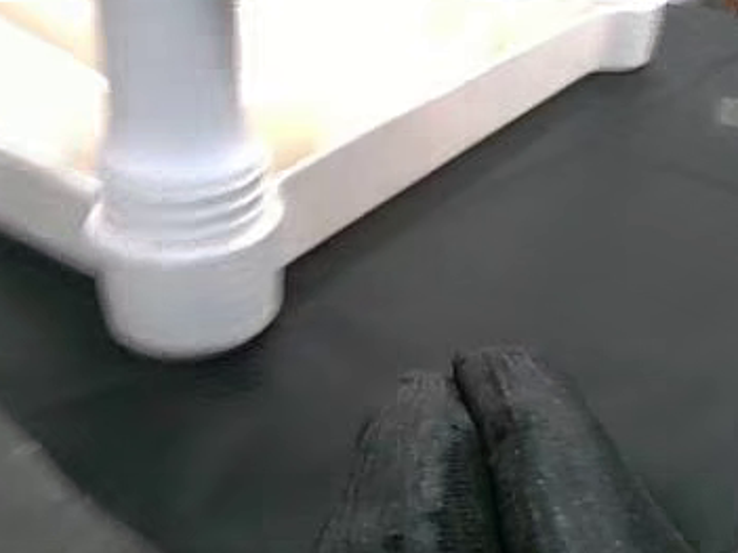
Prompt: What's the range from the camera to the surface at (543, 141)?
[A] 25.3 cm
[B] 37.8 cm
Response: B

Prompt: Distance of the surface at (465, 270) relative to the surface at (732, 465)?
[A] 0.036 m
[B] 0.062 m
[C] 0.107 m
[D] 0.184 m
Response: C

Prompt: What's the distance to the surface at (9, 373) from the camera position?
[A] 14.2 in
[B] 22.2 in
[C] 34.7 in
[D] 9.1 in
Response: D

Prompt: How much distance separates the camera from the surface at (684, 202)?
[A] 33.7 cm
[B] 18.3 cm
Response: A

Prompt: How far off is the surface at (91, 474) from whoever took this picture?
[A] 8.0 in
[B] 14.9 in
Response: A

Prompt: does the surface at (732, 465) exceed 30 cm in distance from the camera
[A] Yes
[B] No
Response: B

